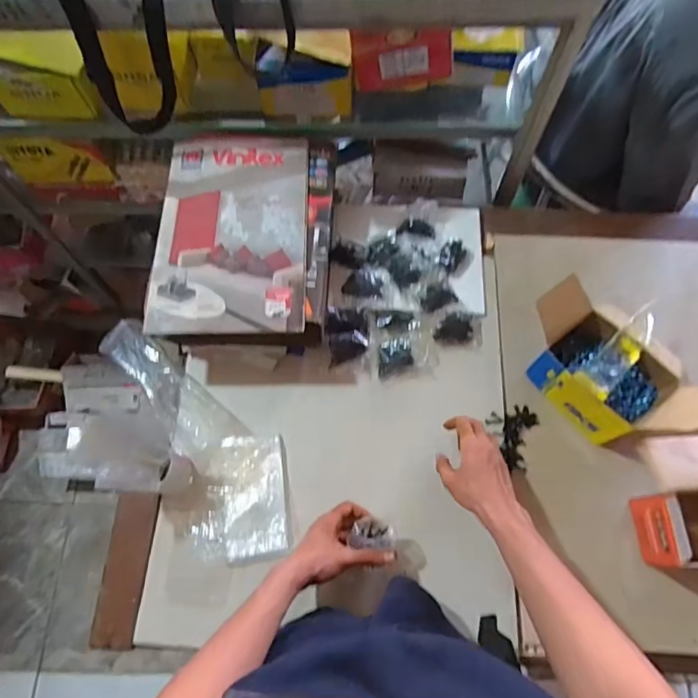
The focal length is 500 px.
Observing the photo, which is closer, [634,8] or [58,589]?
[634,8]

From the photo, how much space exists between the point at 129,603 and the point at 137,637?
0.135ft

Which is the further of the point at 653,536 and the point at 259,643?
the point at 653,536

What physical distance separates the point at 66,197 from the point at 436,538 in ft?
4.070

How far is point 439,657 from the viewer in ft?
1.151

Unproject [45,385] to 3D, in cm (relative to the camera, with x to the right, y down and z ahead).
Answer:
(-85.3, 10.3, 139.6)

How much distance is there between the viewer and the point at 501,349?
2.489 ft

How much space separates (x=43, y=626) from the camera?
1306 millimetres

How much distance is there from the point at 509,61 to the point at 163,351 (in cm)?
72.4

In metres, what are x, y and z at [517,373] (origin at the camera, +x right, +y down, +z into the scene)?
(0.253, 0.036, 0.742)

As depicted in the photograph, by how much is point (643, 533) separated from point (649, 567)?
0.047 meters

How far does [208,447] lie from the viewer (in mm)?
684

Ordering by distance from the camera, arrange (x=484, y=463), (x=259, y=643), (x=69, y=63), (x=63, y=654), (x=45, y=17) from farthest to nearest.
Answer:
1. (x=63, y=654)
2. (x=69, y=63)
3. (x=45, y=17)
4. (x=484, y=463)
5. (x=259, y=643)

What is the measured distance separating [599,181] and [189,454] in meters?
0.880

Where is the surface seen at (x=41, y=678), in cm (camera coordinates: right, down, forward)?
(-78.5, 84.2, 126.7)

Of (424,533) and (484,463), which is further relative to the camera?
(424,533)

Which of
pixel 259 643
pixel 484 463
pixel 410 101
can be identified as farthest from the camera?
pixel 410 101

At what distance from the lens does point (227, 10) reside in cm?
59.0

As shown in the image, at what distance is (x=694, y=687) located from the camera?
47.43 inches

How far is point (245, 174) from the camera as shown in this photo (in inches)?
29.60

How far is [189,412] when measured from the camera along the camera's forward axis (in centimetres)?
70.3

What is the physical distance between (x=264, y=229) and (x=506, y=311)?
1.283ft

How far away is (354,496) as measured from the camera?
69.8 centimetres
